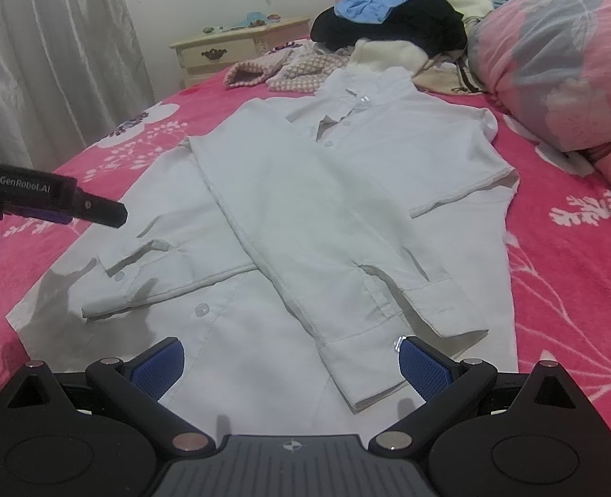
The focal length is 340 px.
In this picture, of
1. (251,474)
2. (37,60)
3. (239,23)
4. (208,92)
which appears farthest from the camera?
(239,23)

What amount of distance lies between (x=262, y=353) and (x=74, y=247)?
27.0 cm

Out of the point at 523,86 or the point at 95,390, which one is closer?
the point at 95,390

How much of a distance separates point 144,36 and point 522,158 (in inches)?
68.11

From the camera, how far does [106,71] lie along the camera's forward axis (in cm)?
121.4

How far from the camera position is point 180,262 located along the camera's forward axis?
0.29 meters

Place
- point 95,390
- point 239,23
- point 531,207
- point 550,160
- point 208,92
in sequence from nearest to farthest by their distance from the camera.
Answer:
point 95,390 < point 531,207 < point 550,160 < point 208,92 < point 239,23

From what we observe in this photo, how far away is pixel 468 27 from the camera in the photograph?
556mm

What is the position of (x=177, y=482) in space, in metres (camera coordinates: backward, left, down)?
(-0.044, 0.020, 0.037)

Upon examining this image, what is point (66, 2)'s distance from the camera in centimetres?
89.4

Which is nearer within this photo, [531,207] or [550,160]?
[531,207]

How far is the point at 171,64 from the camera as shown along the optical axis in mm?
1515

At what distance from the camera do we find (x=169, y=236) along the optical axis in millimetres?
324

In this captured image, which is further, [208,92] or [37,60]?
[37,60]

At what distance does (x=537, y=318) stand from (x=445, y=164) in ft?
0.67

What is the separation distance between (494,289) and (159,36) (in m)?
1.82

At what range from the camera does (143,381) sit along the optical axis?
0.09 m

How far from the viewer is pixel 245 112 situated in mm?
524

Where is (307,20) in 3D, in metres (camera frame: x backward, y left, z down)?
(-1.383, -0.020, -1.067)

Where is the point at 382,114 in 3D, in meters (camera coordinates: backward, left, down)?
(-0.475, -0.113, -0.196)

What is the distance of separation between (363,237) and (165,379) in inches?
7.83

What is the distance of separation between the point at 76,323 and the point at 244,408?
0.18 metres

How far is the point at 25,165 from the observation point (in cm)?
104.8
